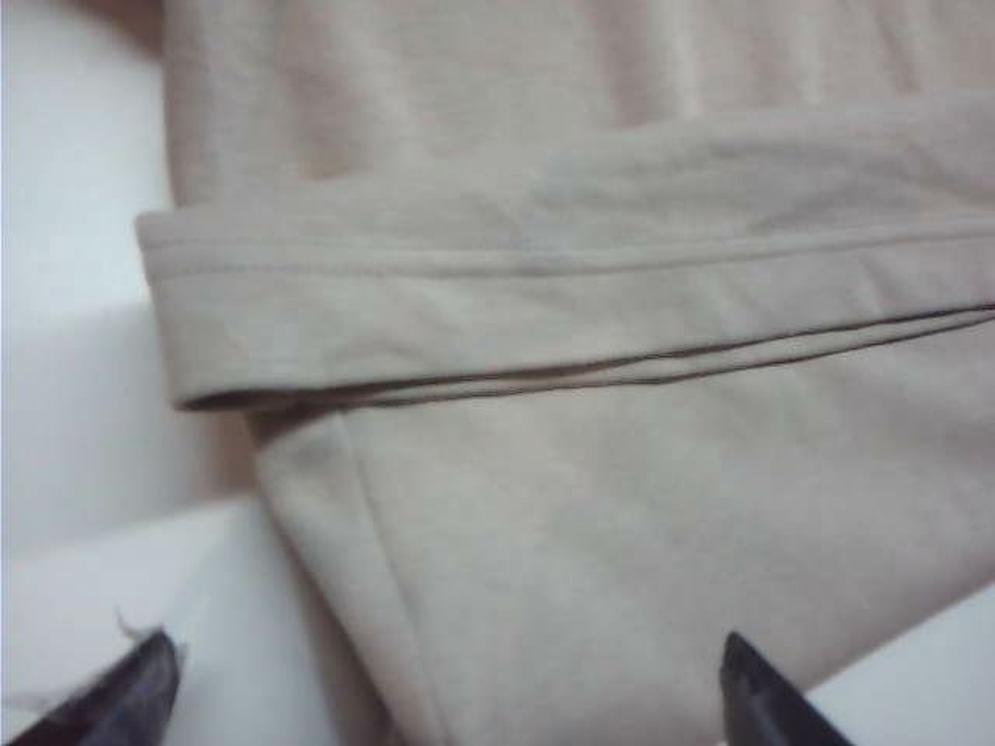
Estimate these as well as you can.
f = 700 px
1. After going 3 inches forward, am I still short of the T-shirt seen at x=622, y=515?
A: Yes B: No
B: No
2. aligned with the T-shirt seen at x=622, y=515 within 0.9 inches?
A: No B: Yes
A: No
